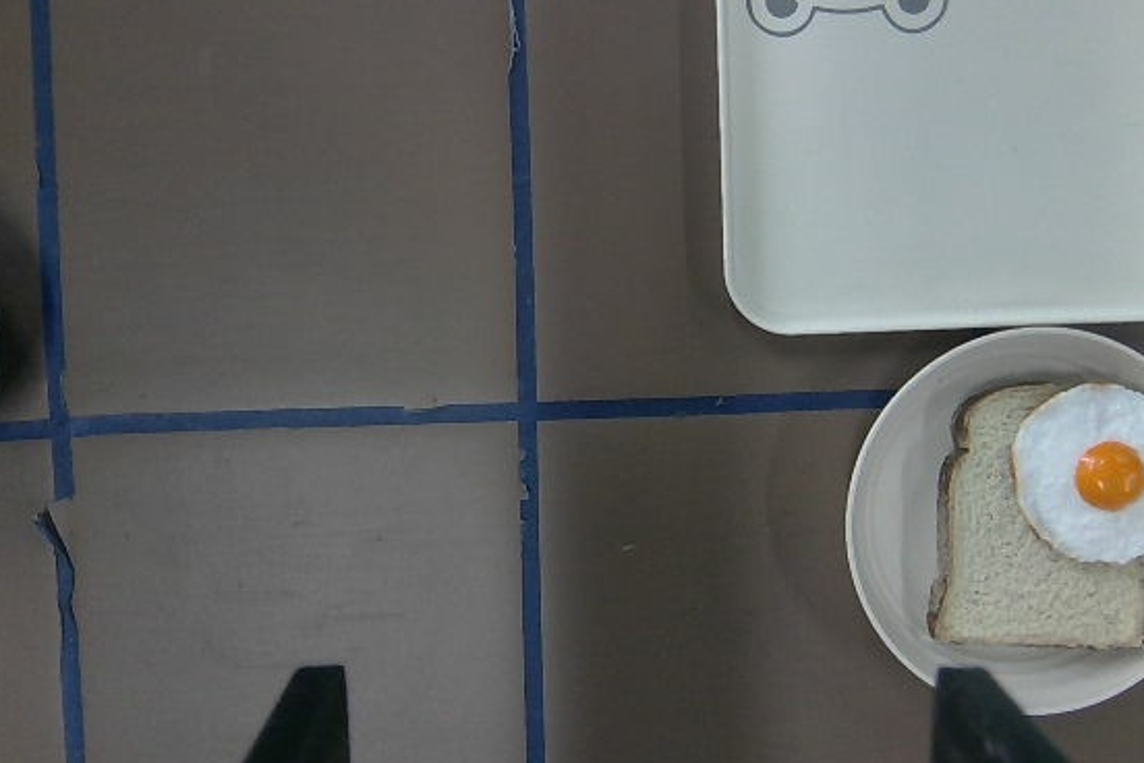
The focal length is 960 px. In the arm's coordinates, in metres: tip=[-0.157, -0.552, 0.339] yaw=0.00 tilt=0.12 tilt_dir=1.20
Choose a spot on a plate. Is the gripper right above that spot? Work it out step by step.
Plate: pixel (894, 529)
Spot straight below the gripper: (560, 457)
Gap right in the image ~ 0.175 m
Gap up in the image ~ -0.043 m
Image right, in the arm's axes = (cos(yaw), sin(yaw)) = (cos(0.00), sin(0.00)) = (1.000, 0.000)
Image up, in the arm's axes = (-sin(yaw), cos(yaw)) = (0.000, 1.000)
Move = gap right * image right + gap up * image up = 0.175 * (1.000, 0.000) + (-0.043) * (0.000, 1.000) = (0.175, -0.043) m
Target = tip + move = (-0.157, -0.552) + (0.175, -0.043) = (0.018, -0.595) m
Distance to move = sqrt(0.175**2 + (-0.043)**2) = 0.180 m
Lined up (within 0.02 m)? 0.180 >= 0.02, so no
